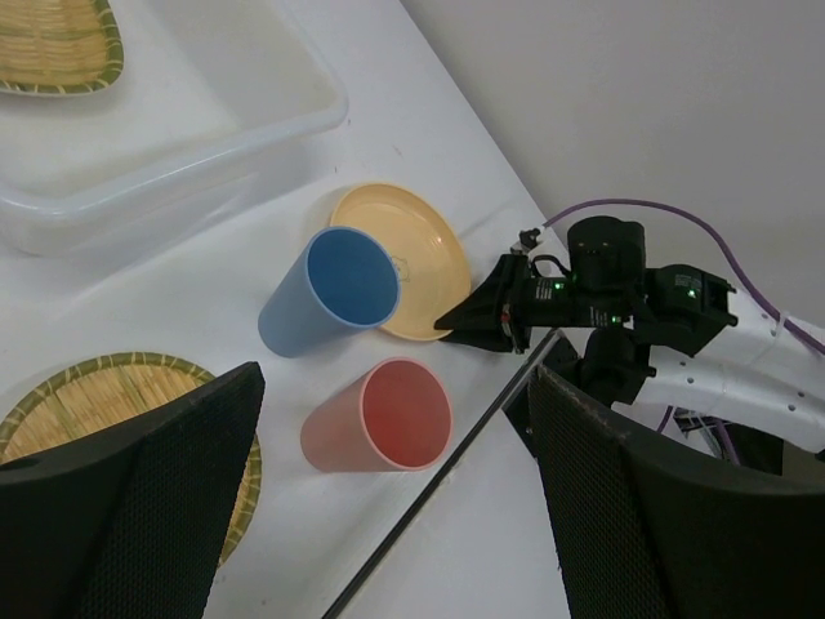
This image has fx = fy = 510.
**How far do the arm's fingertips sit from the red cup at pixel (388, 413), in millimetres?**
308 millimetres

